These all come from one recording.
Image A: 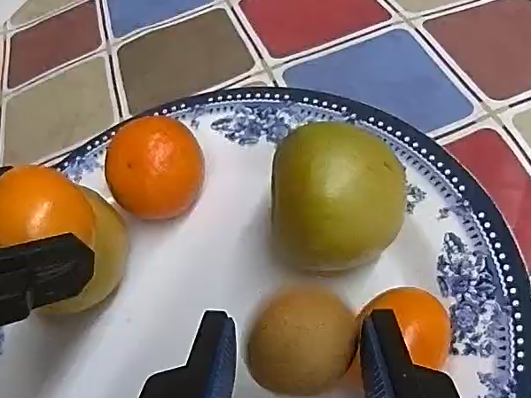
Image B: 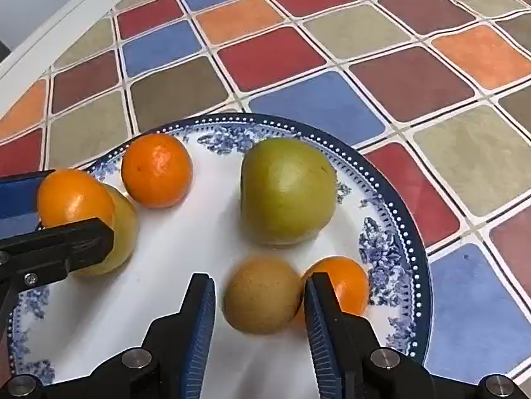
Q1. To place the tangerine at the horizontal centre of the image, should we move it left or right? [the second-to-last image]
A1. Right

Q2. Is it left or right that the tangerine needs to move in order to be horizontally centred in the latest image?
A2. Right

